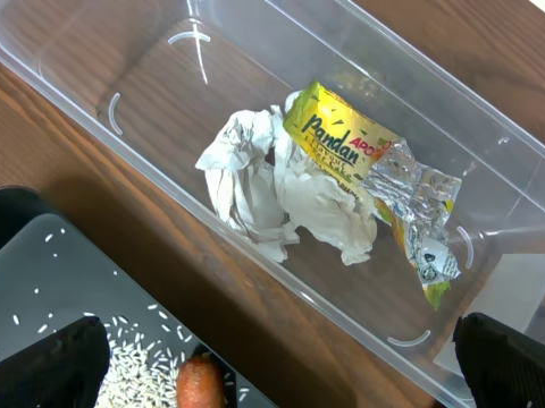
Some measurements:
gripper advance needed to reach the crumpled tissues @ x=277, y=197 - 5.8 inches.
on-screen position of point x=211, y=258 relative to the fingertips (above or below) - Above.
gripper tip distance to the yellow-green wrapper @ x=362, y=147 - 6.6 inches.
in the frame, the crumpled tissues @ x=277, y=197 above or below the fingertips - Above.
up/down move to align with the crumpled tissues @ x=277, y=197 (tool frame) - 1.1 inches down.
